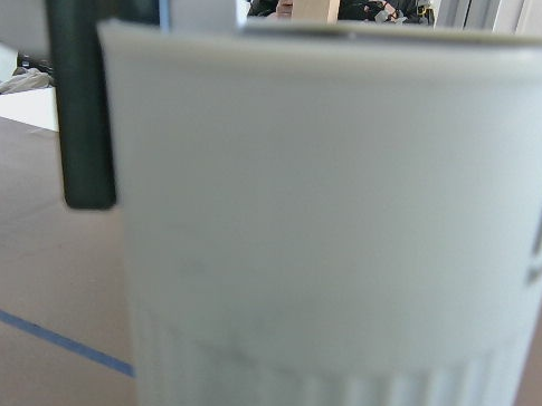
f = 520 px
[request] Out of pixel x=131, y=18 and pixel x=430, y=398, which is closer in?
[reply] pixel x=131, y=18
[request] What distance separates pixel x=91, y=47 from the camera? In centimetres, please. No need to be exact.
[reply] 11 cm
[request] Estimate, in the real 3D scene, the distance from pixel x=430, y=398 to pixel x=350, y=305. In centimetres, please. No need to be exact.
[reply] 4 cm
[request] Need to know if pixel x=25, y=308 is further from the camera than pixel x=315, y=255. Write 1 for yes and 0 for no.
[reply] 1
[request] What's the camera depth reading for pixel x=482, y=310? In centimetres, please. No need to be exact.
[reply] 13 cm
[request] Depth estimate for pixel x=350, y=305, please. In centimetres, please. No need to be exact.
[reply] 11 cm
[request] How much is the distance from pixel x=25, y=308 to pixel x=131, y=18? In centimetres, please. No need to be exact.
[reply] 39 cm
[request] Straight-line distance, pixel x=482, y=310 to pixel x=91, y=47? In centimetres, please. No need to be exact.
[reply] 11 cm
